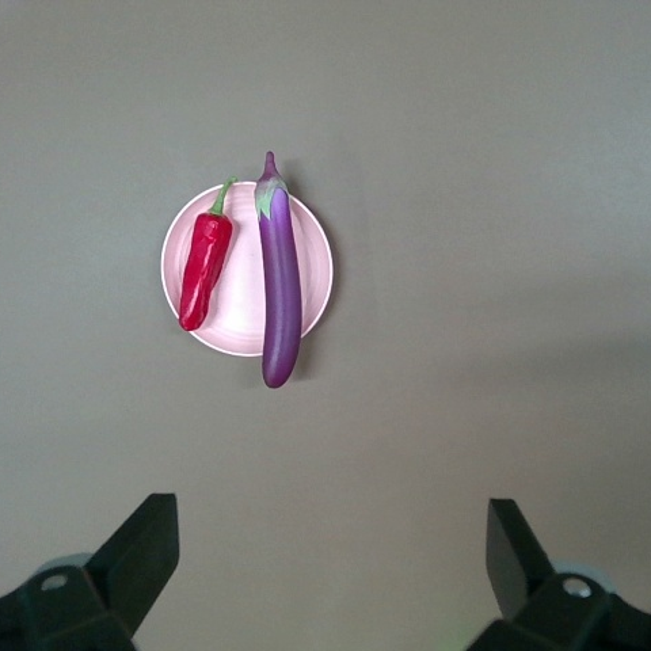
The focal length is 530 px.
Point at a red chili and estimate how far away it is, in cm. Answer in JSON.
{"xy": [213, 229], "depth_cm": 57.3}
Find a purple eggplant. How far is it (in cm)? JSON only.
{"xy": [282, 339], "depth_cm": 56.3}
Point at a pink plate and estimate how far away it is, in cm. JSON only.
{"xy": [233, 324], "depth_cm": 62.4}
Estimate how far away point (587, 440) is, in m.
0.634
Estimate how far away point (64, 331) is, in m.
0.640
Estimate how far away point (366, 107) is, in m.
0.589
